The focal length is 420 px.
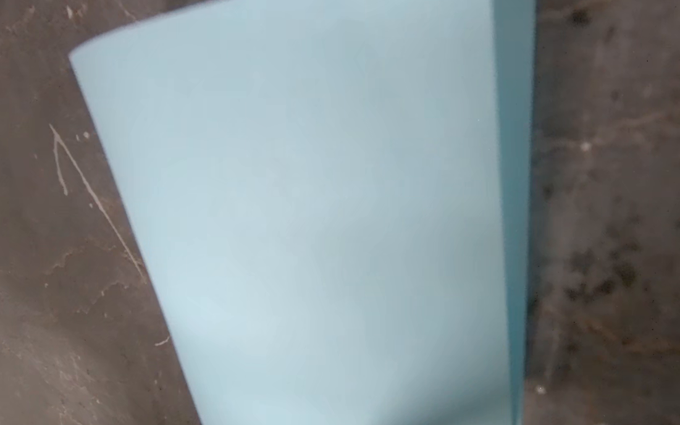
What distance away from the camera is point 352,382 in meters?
0.095

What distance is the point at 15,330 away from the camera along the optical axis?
28.0cm

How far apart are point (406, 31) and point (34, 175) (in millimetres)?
189

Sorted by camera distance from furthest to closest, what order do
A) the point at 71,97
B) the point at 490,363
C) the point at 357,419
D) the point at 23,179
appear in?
1. the point at 23,179
2. the point at 71,97
3. the point at 357,419
4. the point at 490,363

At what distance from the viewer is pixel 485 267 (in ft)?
0.230

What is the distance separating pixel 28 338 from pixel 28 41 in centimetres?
17.3

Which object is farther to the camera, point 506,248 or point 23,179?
point 23,179

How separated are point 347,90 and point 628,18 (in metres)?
0.044

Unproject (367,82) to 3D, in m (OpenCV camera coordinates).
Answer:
(0.005, -0.021, 0.076)

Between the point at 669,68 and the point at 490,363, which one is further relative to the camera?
the point at 490,363

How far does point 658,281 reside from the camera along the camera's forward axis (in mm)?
54

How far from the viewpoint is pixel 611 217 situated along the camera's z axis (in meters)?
0.057

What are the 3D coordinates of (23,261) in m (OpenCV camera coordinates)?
(-0.160, 0.026, 0.237)

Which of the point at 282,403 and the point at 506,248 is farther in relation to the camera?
the point at 282,403

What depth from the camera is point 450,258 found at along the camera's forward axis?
7.4cm

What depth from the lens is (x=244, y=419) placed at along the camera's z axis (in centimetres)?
12.9

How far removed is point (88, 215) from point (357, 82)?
0.138m

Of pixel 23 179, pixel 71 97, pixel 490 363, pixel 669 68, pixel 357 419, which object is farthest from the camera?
pixel 23 179

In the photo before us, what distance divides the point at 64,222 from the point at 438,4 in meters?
0.179

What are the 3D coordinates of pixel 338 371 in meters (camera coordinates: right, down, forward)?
(0.000, 0.036, 0.097)

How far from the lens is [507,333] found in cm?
6.9

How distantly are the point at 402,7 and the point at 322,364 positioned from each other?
73 mm

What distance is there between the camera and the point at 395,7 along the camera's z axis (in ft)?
0.238
